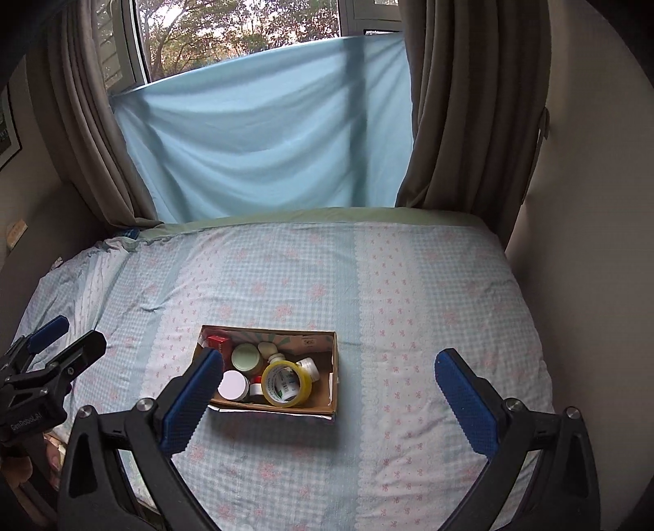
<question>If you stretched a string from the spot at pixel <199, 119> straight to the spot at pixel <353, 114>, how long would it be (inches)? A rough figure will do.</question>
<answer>25 inches</answer>
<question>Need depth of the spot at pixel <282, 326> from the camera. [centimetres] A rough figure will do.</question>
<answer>62 centimetres</answer>
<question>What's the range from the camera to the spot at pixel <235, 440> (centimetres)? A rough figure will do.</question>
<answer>45 centimetres</answer>
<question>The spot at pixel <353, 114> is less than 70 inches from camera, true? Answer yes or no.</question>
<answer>yes</answer>
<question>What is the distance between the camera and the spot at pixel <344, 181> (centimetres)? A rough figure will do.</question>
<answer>104 centimetres</answer>
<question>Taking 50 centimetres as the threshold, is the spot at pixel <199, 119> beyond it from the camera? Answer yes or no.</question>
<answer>yes</answer>
